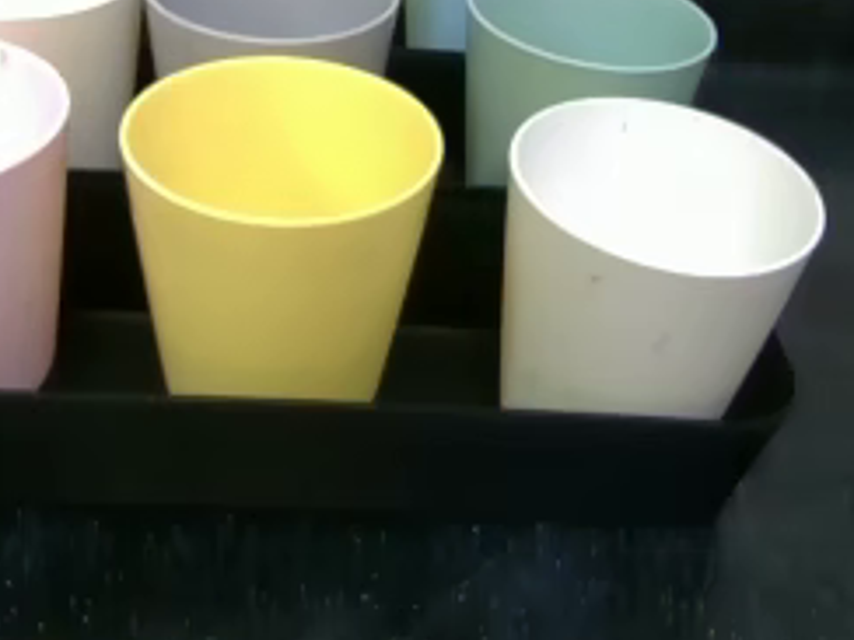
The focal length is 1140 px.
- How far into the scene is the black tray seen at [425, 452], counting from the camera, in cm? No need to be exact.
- 28 cm.
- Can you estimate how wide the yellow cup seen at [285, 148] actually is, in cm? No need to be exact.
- My estimate is 7 cm.
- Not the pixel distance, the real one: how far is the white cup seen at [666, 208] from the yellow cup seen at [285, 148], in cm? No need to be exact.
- 11 cm or so.
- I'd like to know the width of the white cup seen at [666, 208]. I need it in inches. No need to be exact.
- I'd put it at 3 in.
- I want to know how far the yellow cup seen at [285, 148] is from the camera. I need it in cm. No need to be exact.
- The depth is 31 cm.
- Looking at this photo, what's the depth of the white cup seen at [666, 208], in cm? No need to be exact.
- About 32 cm from the camera.
